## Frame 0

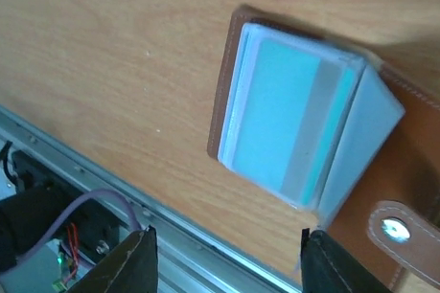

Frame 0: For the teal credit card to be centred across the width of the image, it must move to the left.
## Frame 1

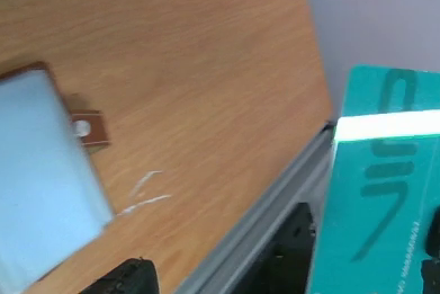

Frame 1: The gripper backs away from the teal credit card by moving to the left.
